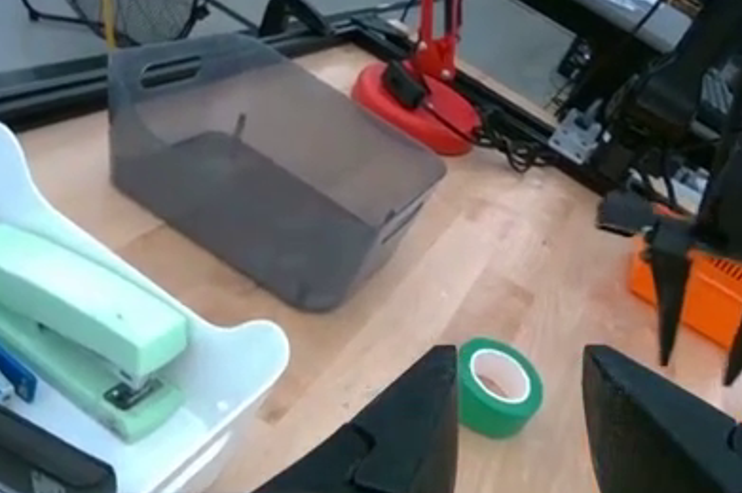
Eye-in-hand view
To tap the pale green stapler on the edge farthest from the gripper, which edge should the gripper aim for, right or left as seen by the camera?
left
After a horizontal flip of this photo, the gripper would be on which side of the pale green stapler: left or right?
left
